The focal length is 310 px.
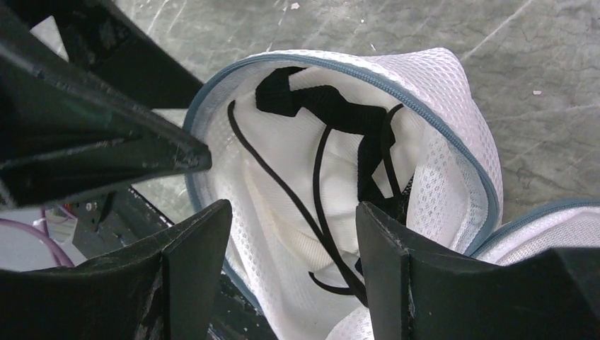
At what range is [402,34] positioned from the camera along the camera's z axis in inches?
9.18

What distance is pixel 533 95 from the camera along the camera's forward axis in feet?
0.645

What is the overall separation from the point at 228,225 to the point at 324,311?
0.314 ft

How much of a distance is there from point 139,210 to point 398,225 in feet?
1.152

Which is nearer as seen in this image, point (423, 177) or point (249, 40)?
point (423, 177)

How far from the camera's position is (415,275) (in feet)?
0.228

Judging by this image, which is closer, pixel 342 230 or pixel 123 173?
pixel 123 173

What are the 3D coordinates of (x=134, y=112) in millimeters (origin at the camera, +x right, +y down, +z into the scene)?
(-72, -24, 128)

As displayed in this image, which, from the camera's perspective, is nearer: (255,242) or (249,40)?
(255,242)

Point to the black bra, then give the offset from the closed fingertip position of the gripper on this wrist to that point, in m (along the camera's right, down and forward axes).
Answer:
(319, 106), offset (0.014, -0.054, 0.026)

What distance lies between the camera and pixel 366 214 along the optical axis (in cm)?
12.3

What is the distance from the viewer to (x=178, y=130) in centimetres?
14.1

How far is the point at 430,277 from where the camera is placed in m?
0.061

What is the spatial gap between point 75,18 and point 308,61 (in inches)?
5.20

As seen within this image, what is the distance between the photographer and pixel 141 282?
0.068m

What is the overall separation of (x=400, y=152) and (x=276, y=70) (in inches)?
3.95

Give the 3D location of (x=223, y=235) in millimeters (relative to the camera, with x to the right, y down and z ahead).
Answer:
(-36, 29, 134)

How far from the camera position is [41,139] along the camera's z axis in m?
0.122
